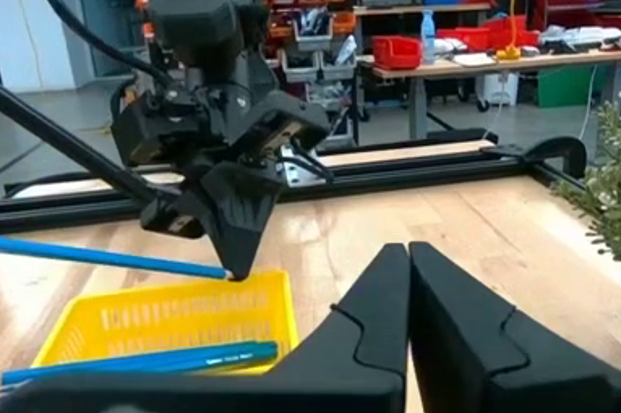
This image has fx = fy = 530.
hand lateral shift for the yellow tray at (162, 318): 14.9 centimeters to the left.
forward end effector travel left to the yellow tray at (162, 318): 22.0 centimeters.
